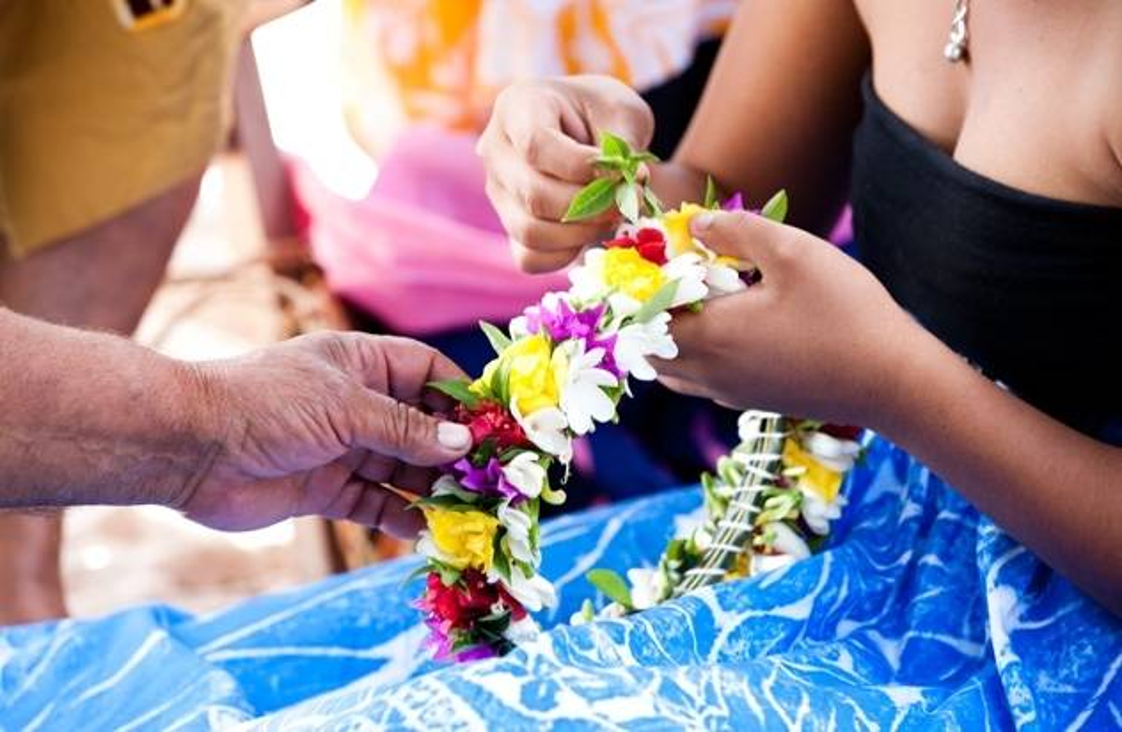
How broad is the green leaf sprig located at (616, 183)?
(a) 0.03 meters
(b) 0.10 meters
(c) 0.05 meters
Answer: c
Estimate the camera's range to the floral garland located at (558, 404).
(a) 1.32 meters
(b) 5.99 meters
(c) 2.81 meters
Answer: a
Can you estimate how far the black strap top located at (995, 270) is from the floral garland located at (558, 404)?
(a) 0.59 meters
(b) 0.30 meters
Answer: b
